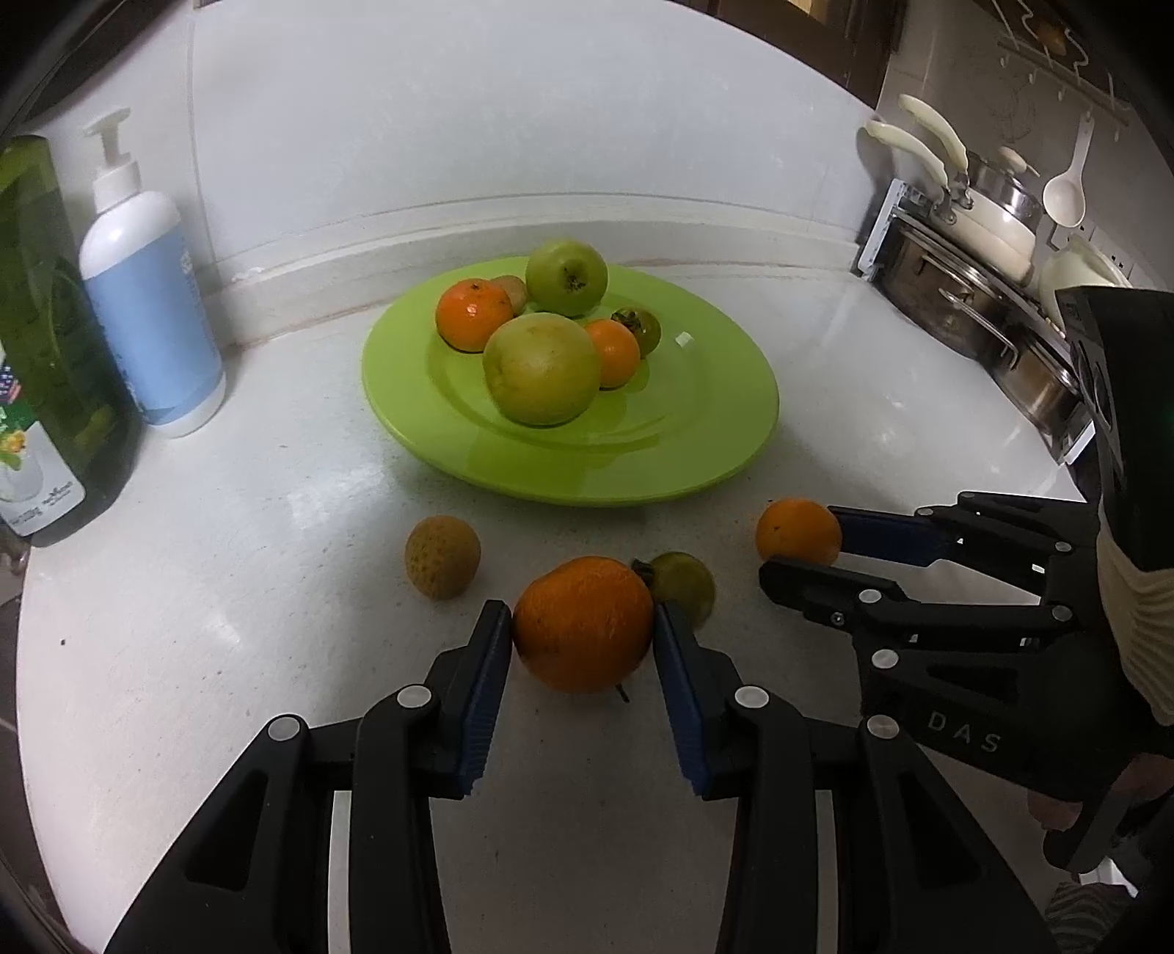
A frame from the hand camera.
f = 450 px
Please estimate how far the green plate seen at (411, 411) lies from the green apple seen at (566, 278). A rough figure will do. -> 5 inches
dist the green persimmon seen at (684, 586) to the large yellow-green fruit seen at (542, 370)? A rough figure will do. -> 4 inches
Quick check: width of the brown round fruit seen at (443, 557)? A rough figure will do. -> 1 inch
Could you check which is nearer to the camera, the green plate or the brown round fruit seen at (443, 557)? -> The brown round fruit
The green persimmon or the green apple: which one is nearer the camera? -> The green persimmon
